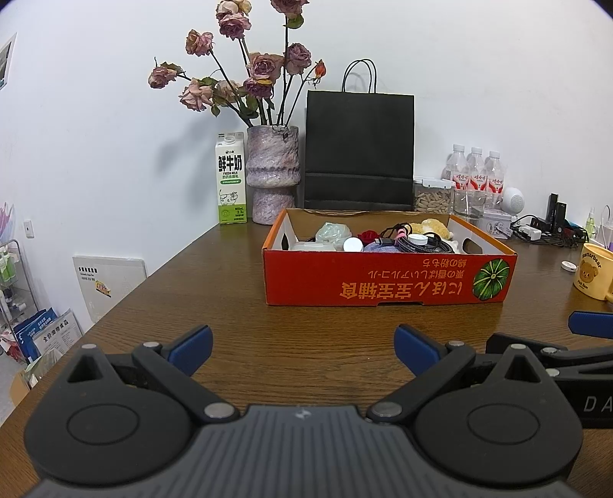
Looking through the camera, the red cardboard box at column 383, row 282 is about 319 mm away.
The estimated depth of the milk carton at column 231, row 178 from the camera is 682 mm.
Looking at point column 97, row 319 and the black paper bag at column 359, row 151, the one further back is point column 97, row 319.
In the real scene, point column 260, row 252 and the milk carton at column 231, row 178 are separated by 268 mm, point to point.
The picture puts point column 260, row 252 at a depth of 520 mm.
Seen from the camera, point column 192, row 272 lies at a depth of 436 mm.
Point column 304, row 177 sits 708 mm from the camera.
